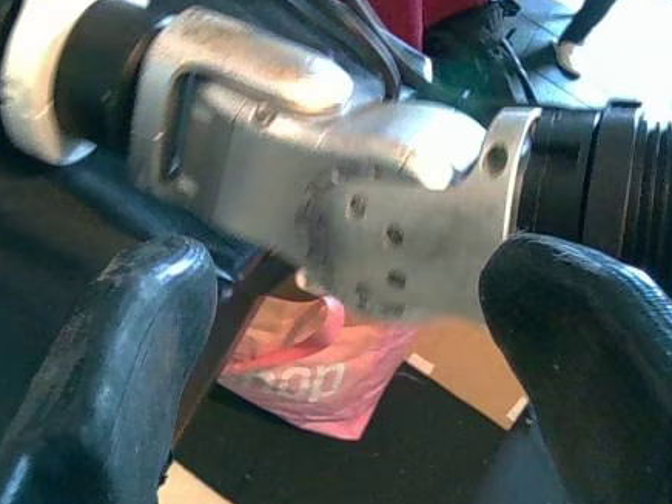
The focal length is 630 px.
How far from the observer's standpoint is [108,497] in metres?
0.06

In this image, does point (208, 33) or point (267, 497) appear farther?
point (267, 497)

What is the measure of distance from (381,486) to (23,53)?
852mm

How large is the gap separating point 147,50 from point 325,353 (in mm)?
654

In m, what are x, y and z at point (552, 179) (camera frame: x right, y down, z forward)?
(0.051, -0.017, 0.150)

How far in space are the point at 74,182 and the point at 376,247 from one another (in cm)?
11.2

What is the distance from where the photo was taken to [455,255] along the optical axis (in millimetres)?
156

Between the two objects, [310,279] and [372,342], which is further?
[372,342]

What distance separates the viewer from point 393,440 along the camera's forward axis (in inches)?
36.85

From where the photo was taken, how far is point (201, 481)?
0.87 meters

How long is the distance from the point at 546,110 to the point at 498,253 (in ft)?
0.23

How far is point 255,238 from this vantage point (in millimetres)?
185

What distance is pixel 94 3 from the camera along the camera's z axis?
0.573 ft

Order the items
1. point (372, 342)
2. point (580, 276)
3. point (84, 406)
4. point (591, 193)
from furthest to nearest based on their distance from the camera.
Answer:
point (372, 342)
point (591, 193)
point (580, 276)
point (84, 406)

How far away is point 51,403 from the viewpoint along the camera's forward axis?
0.198 ft

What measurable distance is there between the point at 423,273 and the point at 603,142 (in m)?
0.05

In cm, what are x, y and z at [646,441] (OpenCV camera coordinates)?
(3.2, 1.9, 6.8)

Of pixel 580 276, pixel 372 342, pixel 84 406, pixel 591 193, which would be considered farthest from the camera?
pixel 372 342

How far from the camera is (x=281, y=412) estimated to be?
84.3cm

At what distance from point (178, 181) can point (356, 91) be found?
0.06m

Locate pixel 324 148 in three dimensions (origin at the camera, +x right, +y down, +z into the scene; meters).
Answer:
(-0.003, -0.027, 0.161)

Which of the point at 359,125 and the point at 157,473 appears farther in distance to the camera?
the point at 359,125

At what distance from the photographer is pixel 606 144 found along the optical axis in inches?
5.79
